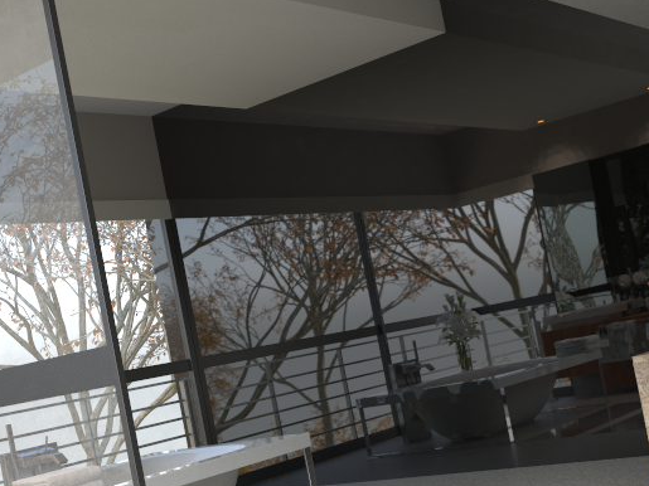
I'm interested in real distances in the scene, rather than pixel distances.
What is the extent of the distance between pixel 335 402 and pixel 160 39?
2964 millimetres

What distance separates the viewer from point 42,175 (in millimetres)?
3893

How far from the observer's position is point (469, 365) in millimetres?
7190

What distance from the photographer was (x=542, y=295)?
6877 millimetres

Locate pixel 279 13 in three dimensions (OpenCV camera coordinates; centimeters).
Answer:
(-25, -123, 610)

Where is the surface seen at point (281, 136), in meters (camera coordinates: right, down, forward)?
(-0.31, -0.75, 8.02)

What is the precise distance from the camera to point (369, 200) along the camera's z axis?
7594mm

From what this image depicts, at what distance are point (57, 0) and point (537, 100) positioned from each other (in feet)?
9.88

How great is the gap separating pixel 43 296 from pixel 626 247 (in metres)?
7.36

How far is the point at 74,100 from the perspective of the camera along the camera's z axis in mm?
7833

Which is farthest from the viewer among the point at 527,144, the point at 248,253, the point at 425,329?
the point at 248,253

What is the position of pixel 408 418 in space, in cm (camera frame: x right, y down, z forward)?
(57, 118, 748)

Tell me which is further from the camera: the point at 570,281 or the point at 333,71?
the point at 333,71

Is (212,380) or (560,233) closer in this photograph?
(560,233)

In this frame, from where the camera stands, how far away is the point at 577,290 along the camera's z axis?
674 centimetres

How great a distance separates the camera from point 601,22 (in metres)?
6.61

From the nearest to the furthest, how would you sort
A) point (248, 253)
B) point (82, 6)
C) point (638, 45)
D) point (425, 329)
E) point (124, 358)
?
1. point (82, 6)
2. point (638, 45)
3. point (425, 329)
4. point (248, 253)
5. point (124, 358)

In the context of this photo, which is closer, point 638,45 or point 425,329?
point 638,45

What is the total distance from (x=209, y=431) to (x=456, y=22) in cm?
359

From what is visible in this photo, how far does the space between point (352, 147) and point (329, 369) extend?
1553mm

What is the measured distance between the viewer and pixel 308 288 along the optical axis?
26.0ft

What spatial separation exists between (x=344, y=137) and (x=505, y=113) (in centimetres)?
121

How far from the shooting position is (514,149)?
274 inches
